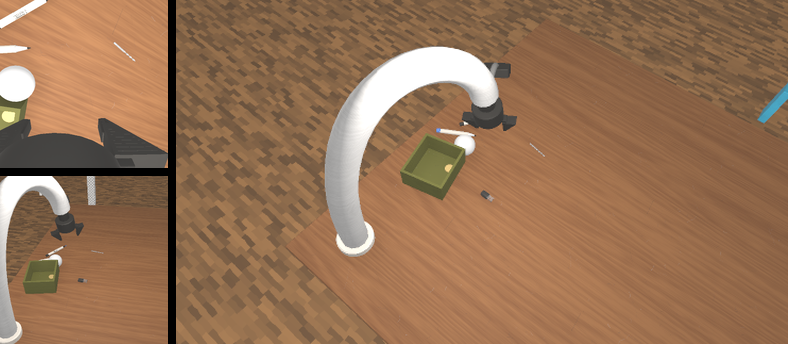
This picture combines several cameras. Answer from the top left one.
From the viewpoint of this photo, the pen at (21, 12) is 21.6 centimeters away.
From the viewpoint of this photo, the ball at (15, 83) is 19.3 centimeters away.
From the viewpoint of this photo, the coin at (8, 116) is 25.3 centimeters away.
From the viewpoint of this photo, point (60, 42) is 24.9 centimeters away.
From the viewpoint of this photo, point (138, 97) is 30.9 centimeters away.
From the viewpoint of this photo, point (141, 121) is 32.4 centimeters away.
